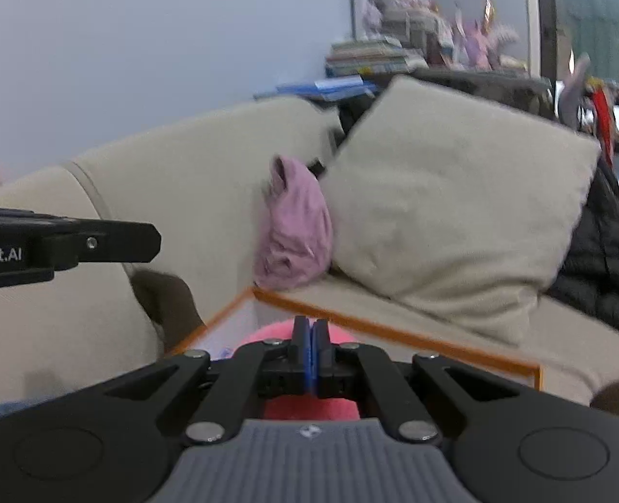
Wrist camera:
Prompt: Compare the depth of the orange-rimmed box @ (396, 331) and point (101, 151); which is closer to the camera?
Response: the orange-rimmed box @ (396, 331)

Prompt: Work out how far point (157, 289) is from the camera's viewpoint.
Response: about 0.453 m

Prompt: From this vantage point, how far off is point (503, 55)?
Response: about 1.743 m

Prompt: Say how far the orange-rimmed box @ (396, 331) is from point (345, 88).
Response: about 0.759 m

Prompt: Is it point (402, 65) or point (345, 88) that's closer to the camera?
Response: point (345, 88)

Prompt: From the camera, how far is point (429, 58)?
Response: about 1.419 m

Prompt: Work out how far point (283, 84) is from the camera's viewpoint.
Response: about 1.008 m

